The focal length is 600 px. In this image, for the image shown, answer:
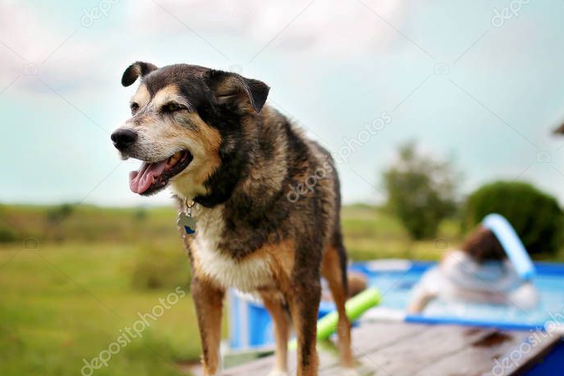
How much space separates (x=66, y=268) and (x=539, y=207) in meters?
9.66

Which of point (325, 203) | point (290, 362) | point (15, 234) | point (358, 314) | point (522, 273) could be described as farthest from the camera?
point (15, 234)

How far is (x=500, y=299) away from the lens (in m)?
7.79

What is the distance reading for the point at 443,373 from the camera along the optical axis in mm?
3289

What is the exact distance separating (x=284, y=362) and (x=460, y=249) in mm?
5038

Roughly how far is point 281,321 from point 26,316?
6.10 metres

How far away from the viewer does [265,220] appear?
2.36 meters

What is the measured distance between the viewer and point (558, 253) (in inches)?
470

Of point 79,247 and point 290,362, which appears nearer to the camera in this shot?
point 290,362

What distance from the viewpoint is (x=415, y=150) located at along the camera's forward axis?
47.4 feet

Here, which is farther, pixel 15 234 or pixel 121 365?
pixel 15 234

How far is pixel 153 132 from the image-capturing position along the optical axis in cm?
201

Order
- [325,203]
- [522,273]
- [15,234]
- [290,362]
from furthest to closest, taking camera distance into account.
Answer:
1. [15,234]
2. [522,273]
3. [290,362]
4. [325,203]

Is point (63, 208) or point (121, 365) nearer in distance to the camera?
point (121, 365)

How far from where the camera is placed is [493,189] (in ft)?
42.5

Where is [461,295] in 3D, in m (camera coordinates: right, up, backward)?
(2.31, -1.39, -7.61)

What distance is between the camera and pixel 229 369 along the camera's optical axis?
136 inches

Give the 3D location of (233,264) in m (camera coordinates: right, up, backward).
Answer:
(-0.19, -0.31, -2.37)

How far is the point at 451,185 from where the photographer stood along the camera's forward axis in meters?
14.2

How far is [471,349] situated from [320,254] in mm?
1862

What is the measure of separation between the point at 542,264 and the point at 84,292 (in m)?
7.67

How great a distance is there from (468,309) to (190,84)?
21.3 feet

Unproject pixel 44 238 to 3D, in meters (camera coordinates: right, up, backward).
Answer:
(-4.13, -0.87, -10.47)
